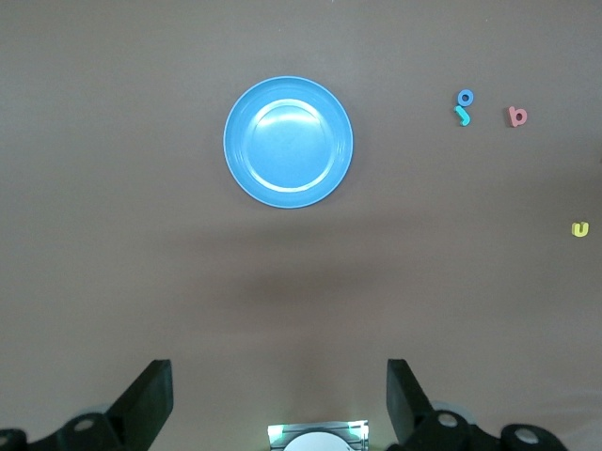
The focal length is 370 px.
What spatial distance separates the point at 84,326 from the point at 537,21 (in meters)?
0.892

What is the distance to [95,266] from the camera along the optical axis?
616mm

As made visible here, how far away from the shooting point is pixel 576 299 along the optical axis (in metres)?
0.649

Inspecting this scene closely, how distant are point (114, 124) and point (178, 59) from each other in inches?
5.60

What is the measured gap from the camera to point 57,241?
606mm

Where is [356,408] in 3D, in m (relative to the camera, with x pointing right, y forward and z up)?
(0.101, 0.691, -0.341)

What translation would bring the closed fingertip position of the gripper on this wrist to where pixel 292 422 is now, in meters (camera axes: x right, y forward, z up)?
(-0.012, 0.532, -0.309)

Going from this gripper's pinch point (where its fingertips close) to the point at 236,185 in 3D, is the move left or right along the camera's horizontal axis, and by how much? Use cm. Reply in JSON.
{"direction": "left", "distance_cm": 9.9}

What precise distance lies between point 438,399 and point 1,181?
0.853 meters

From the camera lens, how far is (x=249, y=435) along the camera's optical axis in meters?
0.701

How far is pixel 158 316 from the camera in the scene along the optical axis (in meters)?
0.640

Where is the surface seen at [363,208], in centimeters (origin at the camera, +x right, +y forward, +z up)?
(9.9, 60.4, 3.6)

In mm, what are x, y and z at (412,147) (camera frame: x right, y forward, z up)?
(174, 583, 131)

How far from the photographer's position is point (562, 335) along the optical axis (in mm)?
666

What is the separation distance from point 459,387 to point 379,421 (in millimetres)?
165

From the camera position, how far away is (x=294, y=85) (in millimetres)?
546

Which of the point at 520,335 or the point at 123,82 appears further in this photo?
the point at 520,335

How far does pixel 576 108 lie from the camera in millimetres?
575

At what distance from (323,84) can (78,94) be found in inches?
14.78

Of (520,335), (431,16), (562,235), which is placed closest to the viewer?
(431,16)

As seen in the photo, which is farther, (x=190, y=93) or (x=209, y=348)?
(x=209, y=348)

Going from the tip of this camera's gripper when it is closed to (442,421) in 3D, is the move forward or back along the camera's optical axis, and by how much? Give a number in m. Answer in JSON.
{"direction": "back", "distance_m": 0.061}

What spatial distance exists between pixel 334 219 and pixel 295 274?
0.116m

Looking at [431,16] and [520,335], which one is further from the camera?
[520,335]

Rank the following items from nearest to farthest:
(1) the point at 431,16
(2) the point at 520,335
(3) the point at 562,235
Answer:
(1) the point at 431,16
(3) the point at 562,235
(2) the point at 520,335

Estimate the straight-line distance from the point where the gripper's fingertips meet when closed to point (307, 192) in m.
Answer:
0.437

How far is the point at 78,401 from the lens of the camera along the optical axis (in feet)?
2.221
